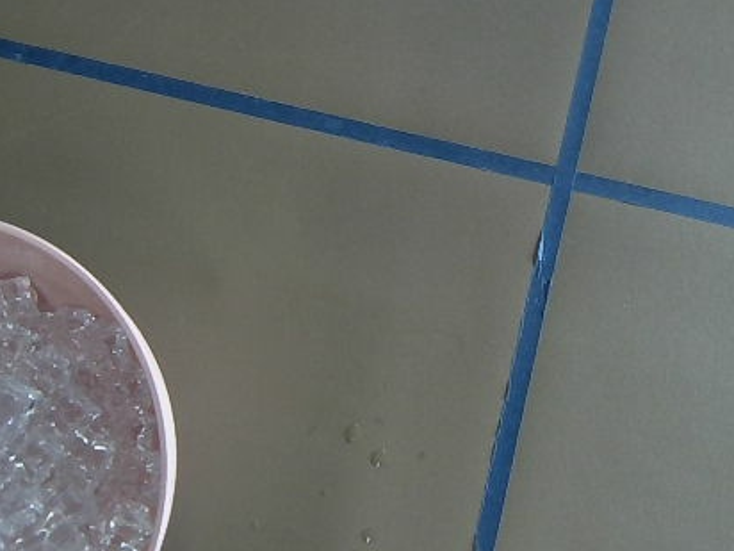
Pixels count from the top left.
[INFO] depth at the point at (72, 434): 37.3 centimeters
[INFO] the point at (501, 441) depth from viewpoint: 40.2 centimeters
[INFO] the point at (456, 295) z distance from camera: 41.0 centimeters
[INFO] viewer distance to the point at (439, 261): 41.2 centimeters
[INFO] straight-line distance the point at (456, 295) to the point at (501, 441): 7.4 centimeters
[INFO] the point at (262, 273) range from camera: 41.5 centimeters
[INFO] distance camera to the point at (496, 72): 42.0 centimeters
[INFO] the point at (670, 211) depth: 41.0 centimeters
